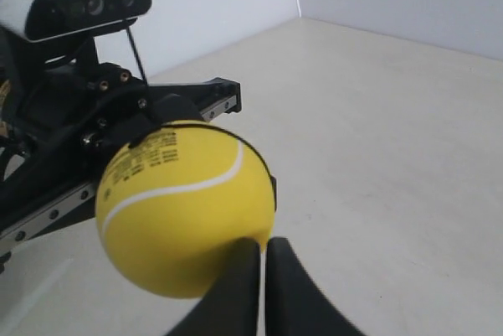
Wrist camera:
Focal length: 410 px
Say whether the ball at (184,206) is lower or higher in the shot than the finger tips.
Higher
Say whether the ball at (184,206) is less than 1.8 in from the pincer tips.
Yes
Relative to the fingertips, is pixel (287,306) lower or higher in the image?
Lower
